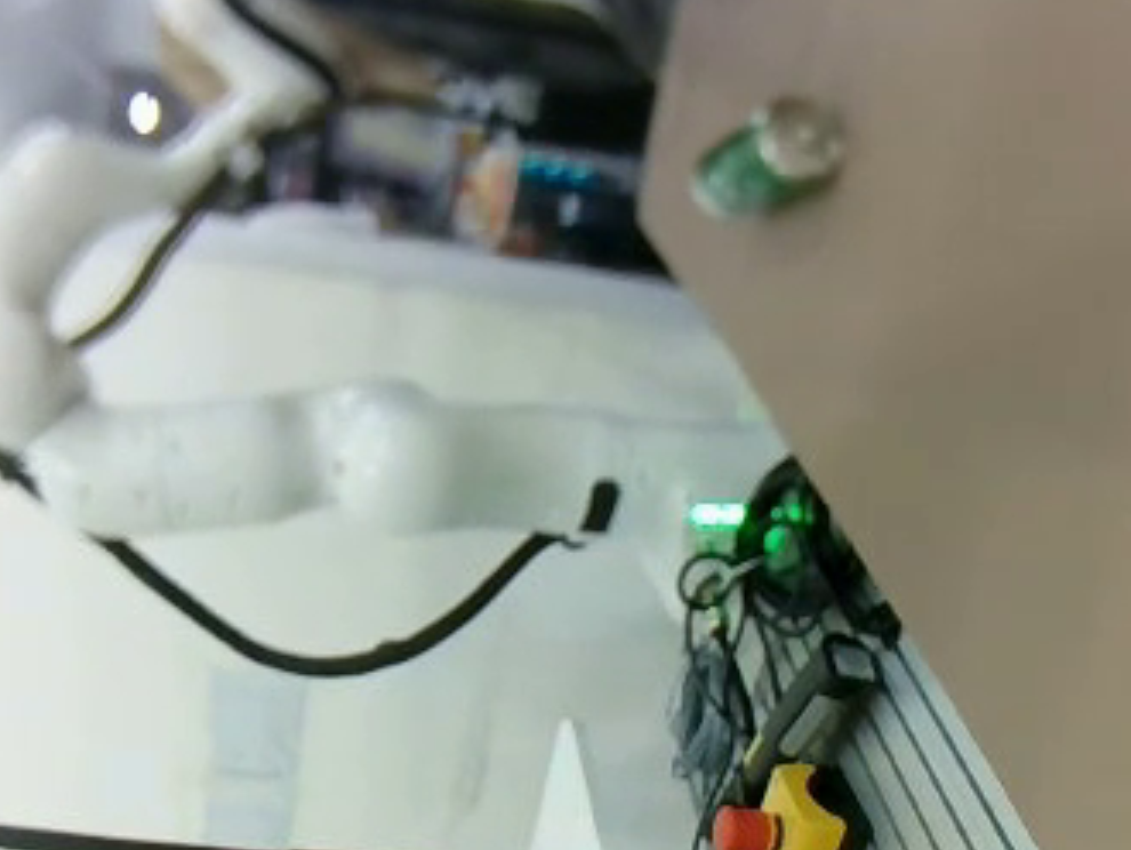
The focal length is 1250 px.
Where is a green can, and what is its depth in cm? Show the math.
Position in the image: (772, 162)
Endpoints: (750, 125), (790, 205)
Apparent span = sqrt((790 - 750)**2 + (205 - 125)**2) = 89 px
True span ~ 5.4 cm
Distance = focal length * true span / apparent span = 1250 * 5.4 / 89 = 75.8 cm
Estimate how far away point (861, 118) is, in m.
0.66
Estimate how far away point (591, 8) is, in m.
1.81
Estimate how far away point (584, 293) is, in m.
2.04
